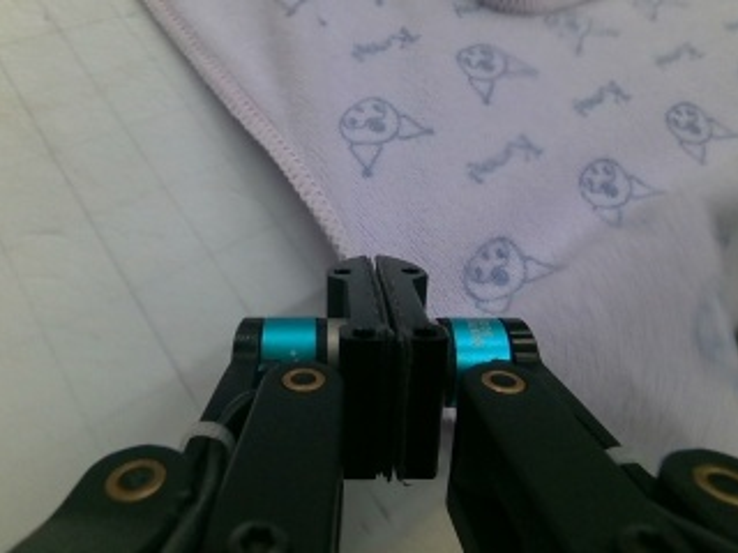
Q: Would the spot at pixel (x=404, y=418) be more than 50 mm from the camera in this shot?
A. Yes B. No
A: A. Yes
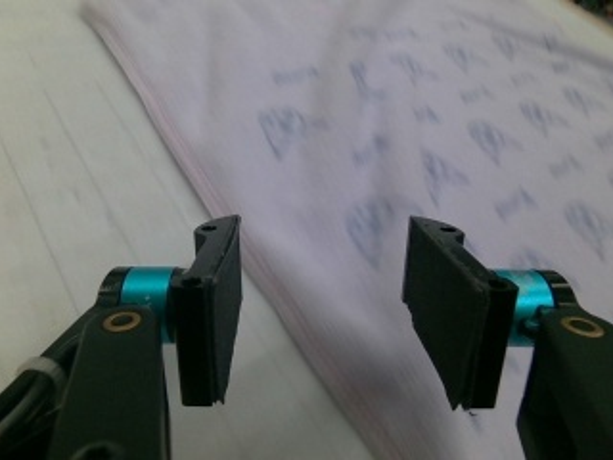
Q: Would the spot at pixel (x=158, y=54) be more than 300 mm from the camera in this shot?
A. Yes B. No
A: B. No
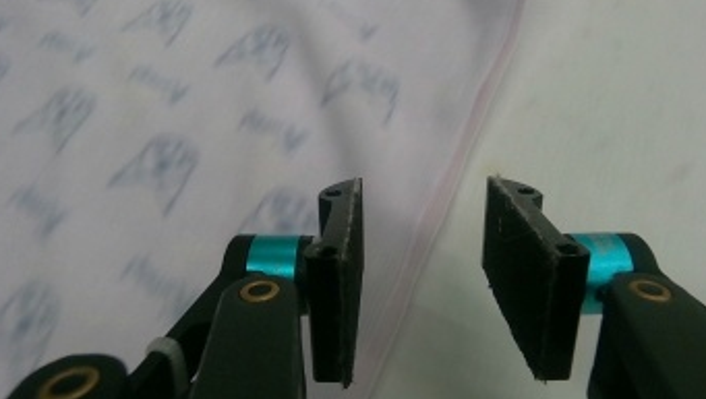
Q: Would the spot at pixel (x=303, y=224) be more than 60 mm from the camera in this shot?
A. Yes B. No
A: A. Yes
